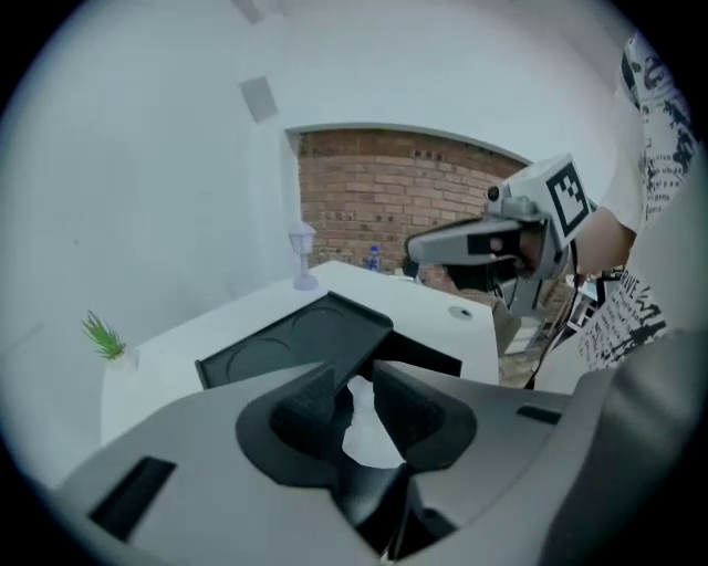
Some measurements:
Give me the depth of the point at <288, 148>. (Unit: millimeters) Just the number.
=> 890
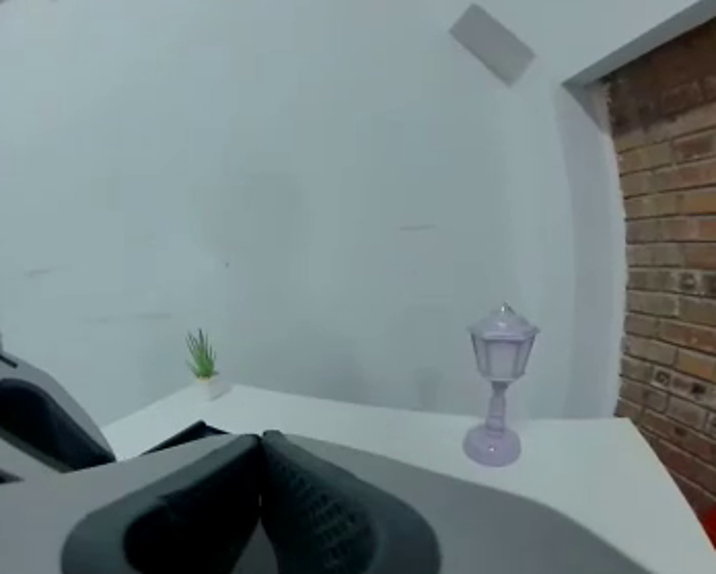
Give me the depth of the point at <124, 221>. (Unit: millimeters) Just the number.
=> 714
